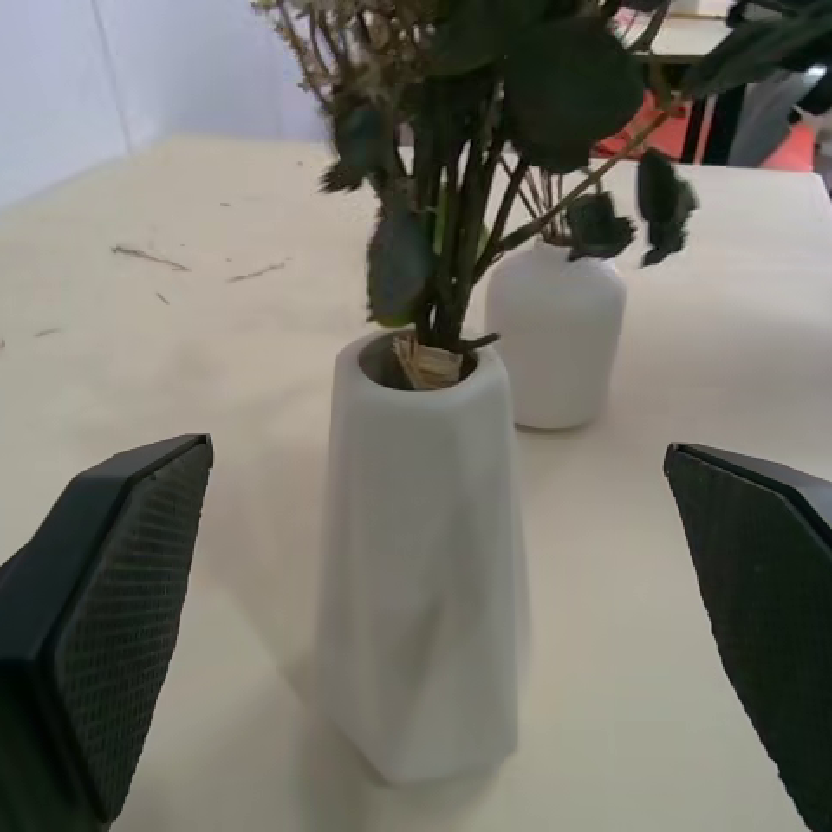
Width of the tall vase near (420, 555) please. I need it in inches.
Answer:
Around 2.3 inches
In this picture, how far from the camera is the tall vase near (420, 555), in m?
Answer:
Around 0.178 meters
